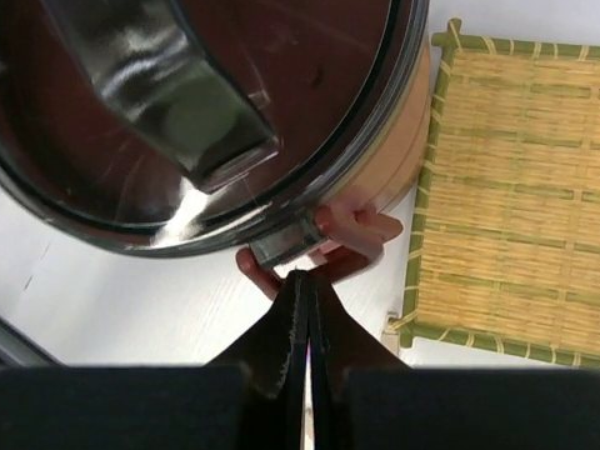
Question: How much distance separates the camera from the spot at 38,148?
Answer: Maybe 0.144 metres.

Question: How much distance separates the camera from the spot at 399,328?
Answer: Maybe 0.337 metres.

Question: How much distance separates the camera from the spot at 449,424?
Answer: Maybe 0.032 metres.

